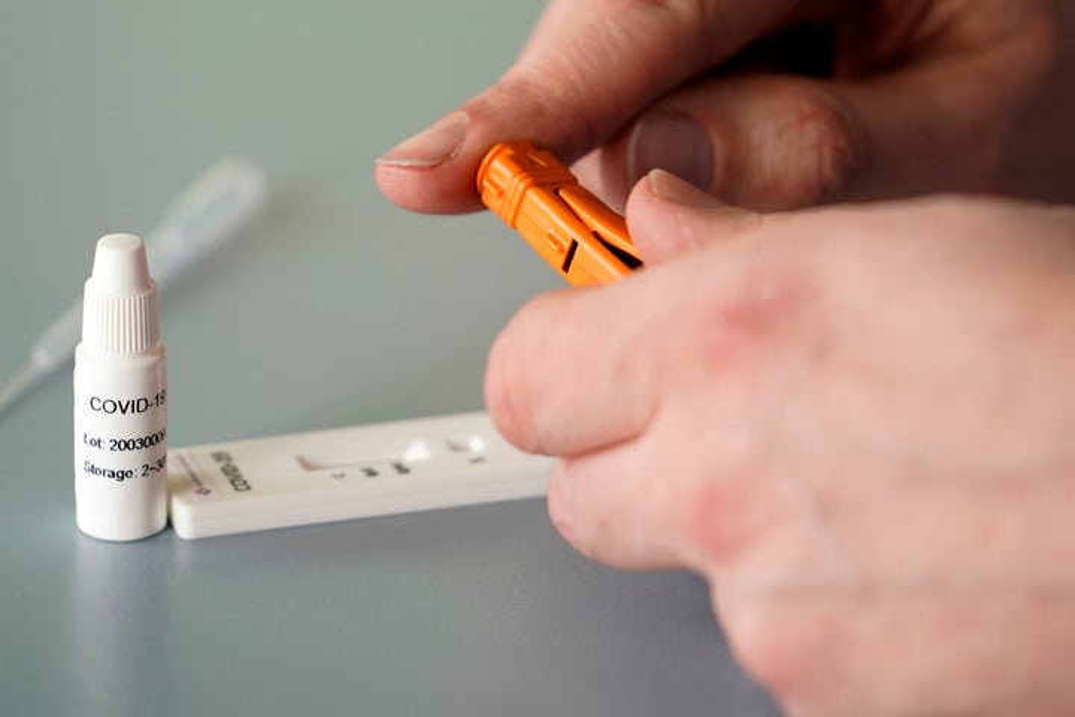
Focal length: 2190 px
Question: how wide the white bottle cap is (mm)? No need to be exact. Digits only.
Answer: 12

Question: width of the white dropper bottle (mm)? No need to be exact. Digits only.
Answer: 16

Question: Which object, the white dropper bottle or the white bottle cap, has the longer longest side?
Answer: white dropper bottle

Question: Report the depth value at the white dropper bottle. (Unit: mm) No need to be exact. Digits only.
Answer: 382

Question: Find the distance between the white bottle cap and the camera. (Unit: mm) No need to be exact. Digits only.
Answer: 379

